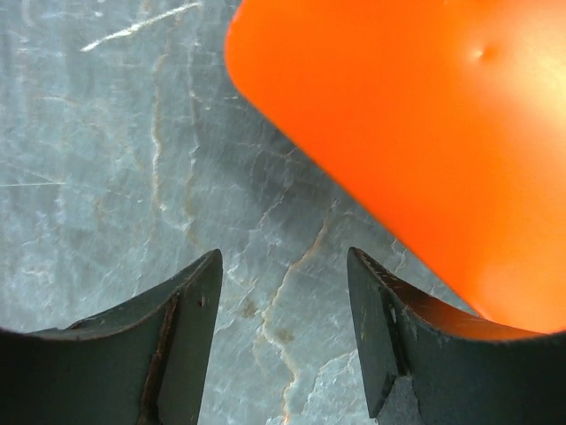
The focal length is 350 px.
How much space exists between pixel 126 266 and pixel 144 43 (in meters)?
0.12

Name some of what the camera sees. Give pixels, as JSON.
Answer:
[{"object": "orange box", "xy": [424, 133]}]

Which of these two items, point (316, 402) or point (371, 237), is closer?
point (371, 237)

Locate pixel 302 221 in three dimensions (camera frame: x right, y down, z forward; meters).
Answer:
(0.007, 0.004, 0.176)

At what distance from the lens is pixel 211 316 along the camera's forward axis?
13.0cm

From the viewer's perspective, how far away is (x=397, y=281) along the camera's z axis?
0.11 metres

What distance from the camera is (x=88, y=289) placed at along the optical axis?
222mm

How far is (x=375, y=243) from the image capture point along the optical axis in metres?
0.17

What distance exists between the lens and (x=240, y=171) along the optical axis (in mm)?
174

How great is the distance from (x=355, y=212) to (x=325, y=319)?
0.210 ft

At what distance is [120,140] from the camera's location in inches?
7.20

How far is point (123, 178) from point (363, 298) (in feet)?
0.48

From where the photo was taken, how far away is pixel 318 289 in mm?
186

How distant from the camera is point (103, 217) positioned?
20.1 centimetres

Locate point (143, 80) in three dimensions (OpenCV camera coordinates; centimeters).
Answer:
(-7.1, -6.6, 16.9)

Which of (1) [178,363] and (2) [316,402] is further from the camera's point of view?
(2) [316,402]

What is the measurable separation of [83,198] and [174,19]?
0.371ft

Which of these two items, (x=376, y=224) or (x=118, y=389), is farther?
(x=376, y=224)
